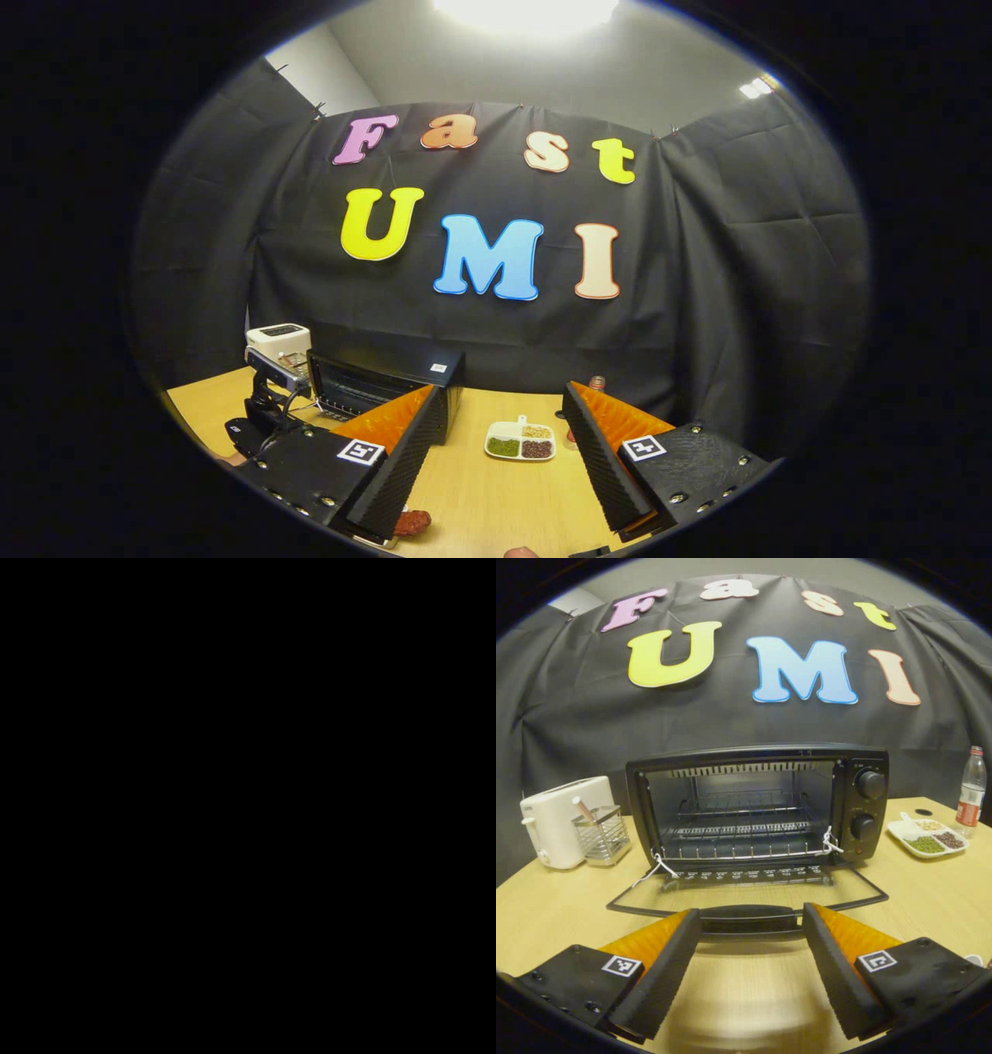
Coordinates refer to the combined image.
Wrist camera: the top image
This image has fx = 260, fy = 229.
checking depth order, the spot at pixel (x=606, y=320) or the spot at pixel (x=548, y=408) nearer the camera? The spot at pixel (x=548, y=408).
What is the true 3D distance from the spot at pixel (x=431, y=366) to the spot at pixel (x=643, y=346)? approx 28.0 inches
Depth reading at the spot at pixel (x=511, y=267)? Roughly 31.0 inches from the viewpoint.
